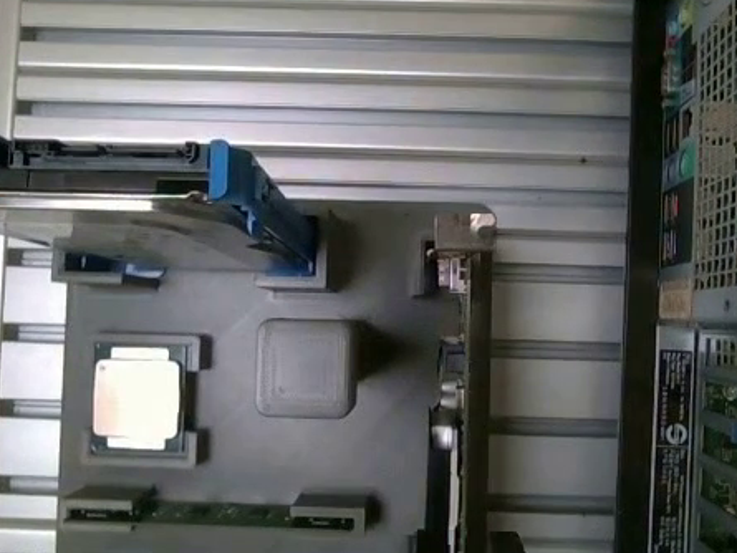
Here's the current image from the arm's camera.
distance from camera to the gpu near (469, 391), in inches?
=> about 10.1 inches
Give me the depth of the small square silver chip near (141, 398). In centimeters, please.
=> about 32.2 centimeters
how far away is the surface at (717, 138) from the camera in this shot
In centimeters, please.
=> about 25.2 centimeters
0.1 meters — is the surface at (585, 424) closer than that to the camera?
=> nope
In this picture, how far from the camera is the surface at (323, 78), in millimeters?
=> about 351 millimeters
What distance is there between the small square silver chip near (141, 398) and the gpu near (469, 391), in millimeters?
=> about 164 millimeters
